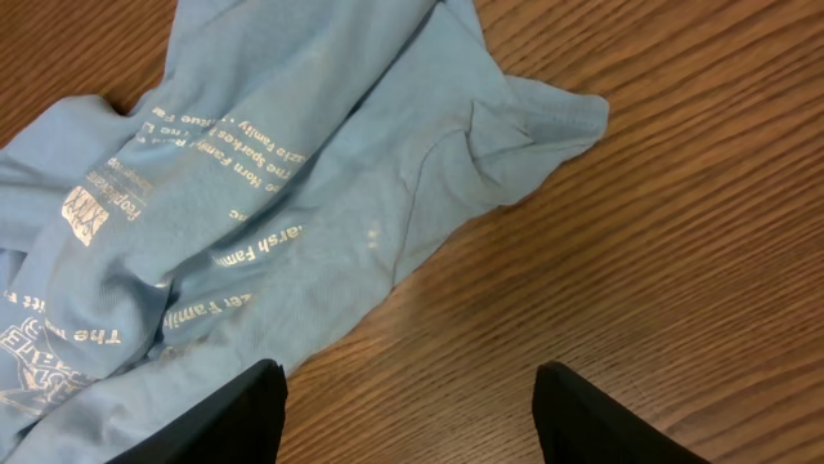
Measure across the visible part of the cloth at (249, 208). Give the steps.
True size ≈ 16.1 cm
Endpoints: (157, 88), (344, 333)
Size in the image = sqrt((344 - 157)^2 + (333 - 88)^2) = 308 px
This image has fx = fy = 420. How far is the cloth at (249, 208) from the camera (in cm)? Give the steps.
Distance = focal length * true size / size in the image = 420 * 16.1 / 308 = 22.0 cm
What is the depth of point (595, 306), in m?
0.198
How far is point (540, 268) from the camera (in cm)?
20.0
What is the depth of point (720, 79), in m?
0.181
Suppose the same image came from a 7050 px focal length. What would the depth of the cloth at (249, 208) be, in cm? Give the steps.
Distance = focal length * true size / size in the image = 7050 * 16.1 / 308 = 368.5 cm
